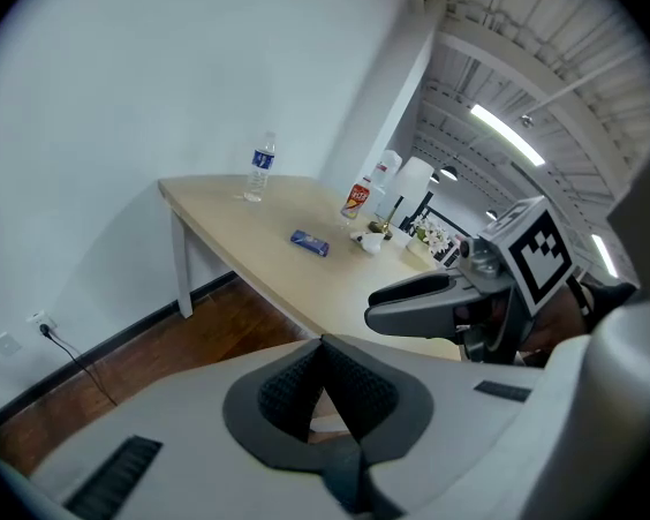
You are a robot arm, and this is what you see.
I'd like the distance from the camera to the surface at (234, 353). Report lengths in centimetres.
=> roughly 78.7 cm
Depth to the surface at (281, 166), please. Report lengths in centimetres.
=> roughly 87.6 cm
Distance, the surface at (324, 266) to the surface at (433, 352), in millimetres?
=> roughly 327 mm
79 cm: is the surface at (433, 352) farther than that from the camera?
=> no
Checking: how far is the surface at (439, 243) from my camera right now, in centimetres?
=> roughly 72.4 cm
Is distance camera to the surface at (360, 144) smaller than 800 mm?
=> no
